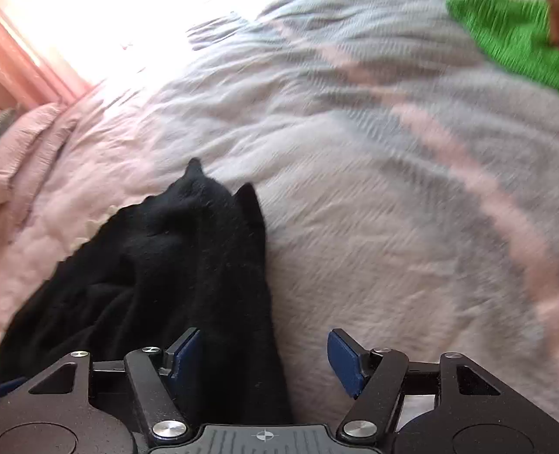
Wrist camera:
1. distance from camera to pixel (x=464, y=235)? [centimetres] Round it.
15 cm
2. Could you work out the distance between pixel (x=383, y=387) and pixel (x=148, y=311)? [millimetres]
142 mm
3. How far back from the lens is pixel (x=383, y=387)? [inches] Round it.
3 in
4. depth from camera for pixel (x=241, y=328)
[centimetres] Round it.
14 cm
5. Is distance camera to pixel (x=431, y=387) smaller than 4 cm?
No
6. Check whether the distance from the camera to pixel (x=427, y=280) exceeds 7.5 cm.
Yes
